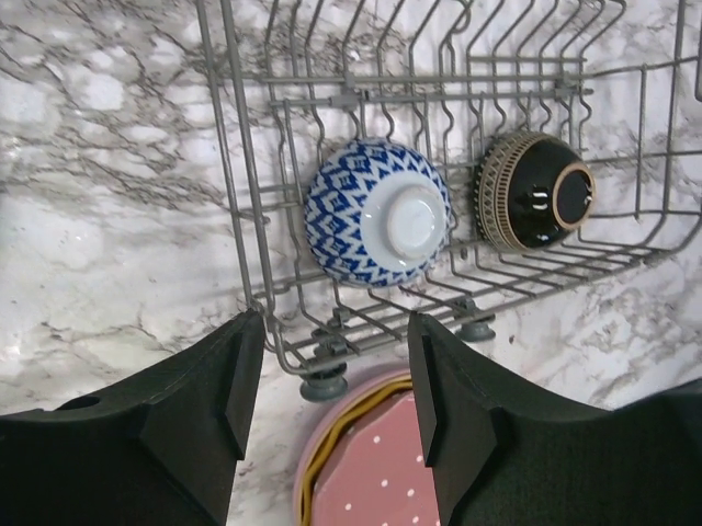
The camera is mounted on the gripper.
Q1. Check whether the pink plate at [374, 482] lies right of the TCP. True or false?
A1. true

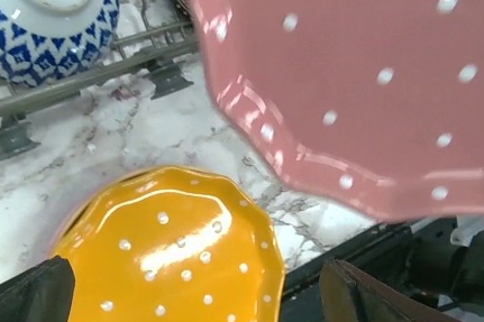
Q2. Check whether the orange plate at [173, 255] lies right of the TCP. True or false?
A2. false

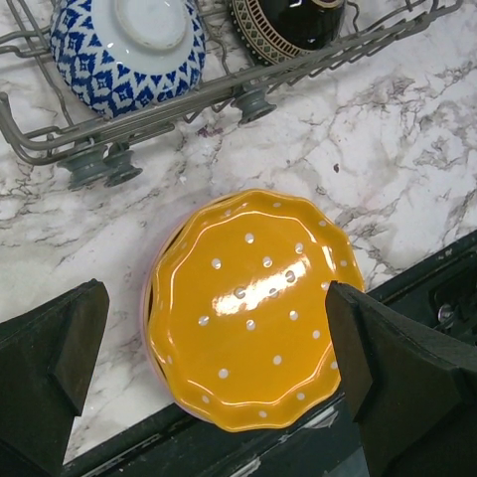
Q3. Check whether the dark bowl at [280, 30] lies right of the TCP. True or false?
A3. true

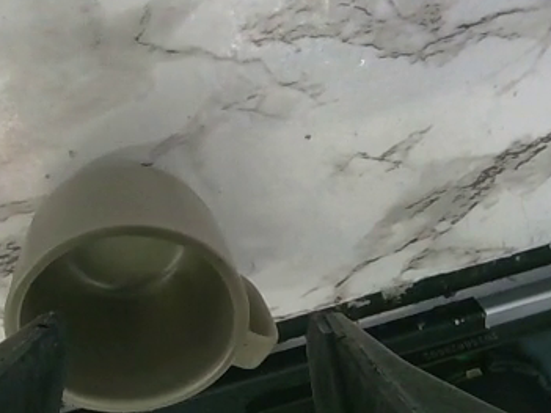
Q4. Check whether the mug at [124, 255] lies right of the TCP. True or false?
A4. false

